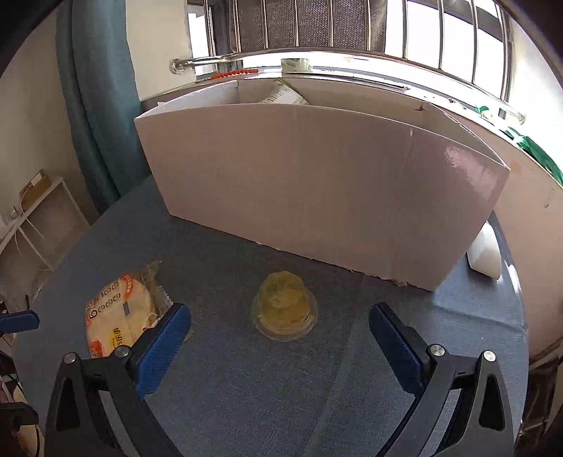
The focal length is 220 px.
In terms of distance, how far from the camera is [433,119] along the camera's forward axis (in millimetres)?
170

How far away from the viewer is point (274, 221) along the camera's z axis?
0.161 m

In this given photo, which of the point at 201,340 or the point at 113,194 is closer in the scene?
the point at 201,340

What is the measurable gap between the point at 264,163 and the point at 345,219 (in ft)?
0.201

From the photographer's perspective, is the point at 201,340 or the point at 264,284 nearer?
the point at 201,340

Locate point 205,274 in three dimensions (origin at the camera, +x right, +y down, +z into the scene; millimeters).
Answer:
(-60, 26, 172)

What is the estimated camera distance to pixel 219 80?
400 millimetres

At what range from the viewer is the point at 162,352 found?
2.92 inches

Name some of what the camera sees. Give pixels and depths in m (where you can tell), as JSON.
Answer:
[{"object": "white remote", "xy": [486, 253]}, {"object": "upside-down yellow jelly cup", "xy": [285, 306], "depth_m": 0.142}, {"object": "white cardboard box", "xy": [317, 186], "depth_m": 0.123}, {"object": "snack bag", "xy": [285, 95], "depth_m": 0.204}]

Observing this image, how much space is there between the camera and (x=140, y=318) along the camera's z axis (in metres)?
0.126

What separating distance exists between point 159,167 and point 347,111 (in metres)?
0.164

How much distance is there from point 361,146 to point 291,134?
3.7cm

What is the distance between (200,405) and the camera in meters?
0.102

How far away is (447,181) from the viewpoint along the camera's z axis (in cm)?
8.3

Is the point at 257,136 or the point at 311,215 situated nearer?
the point at 257,136

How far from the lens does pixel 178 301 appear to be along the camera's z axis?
15.5 cm

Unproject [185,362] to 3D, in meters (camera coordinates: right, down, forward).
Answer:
(-0.062, 0.081, 0.122)

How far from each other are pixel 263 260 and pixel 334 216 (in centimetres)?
7.3
